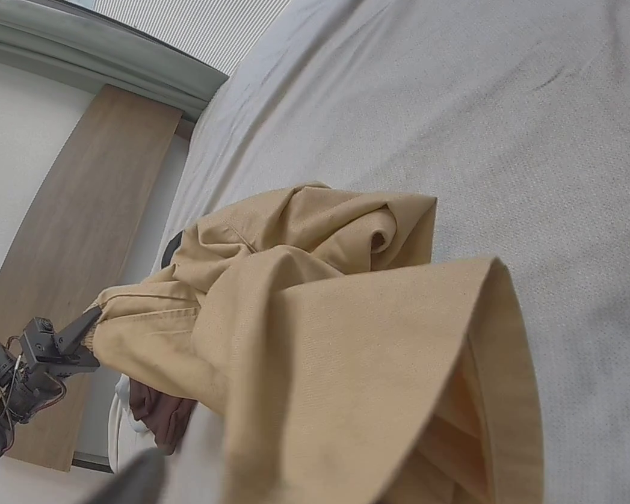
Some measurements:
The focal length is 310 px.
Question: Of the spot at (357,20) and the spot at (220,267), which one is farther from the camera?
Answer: the spot at (357,20)

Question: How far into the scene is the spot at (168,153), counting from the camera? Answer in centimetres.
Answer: approximately 125.0 cm

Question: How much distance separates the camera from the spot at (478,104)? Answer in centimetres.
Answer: approximately 23.6 cm

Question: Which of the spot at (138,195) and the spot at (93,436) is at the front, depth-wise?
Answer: the spot at (93,436)

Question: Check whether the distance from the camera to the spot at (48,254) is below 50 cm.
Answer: no

